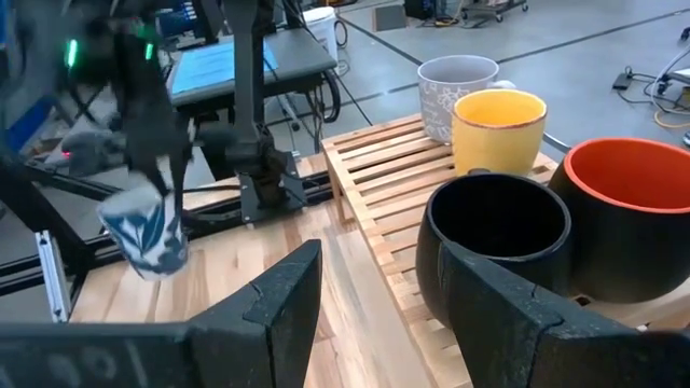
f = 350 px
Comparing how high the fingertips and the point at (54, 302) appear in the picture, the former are higher.
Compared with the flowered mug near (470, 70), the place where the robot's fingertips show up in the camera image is lower.
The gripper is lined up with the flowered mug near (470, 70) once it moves 154mm right and 48mm up.
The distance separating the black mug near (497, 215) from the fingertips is 194mm.
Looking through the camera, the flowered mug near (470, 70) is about 470mm away.
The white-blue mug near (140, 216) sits 415mm from the camera.
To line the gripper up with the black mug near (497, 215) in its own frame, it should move 105mm right and 54mm down.
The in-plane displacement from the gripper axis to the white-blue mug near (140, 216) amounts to 257mm left and 112mm down.
